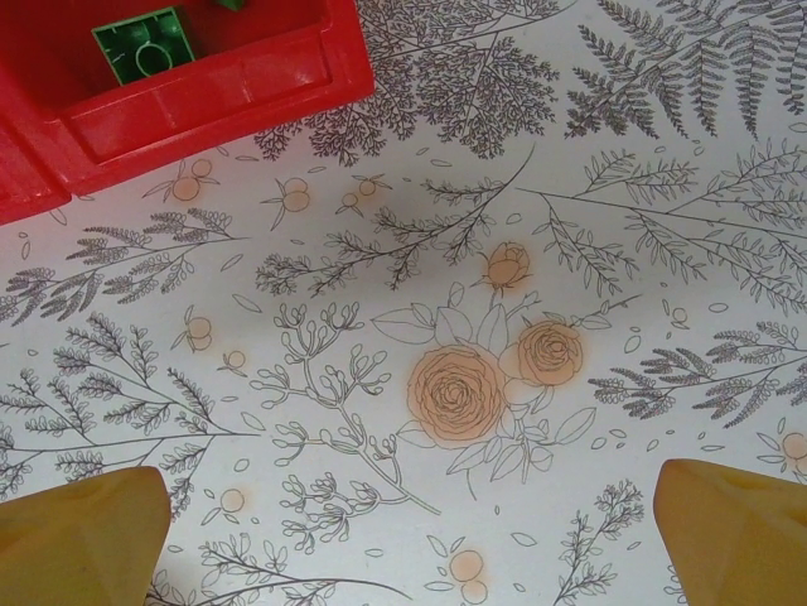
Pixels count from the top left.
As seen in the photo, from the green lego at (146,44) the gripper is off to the right.
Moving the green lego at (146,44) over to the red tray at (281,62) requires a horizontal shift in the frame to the right.
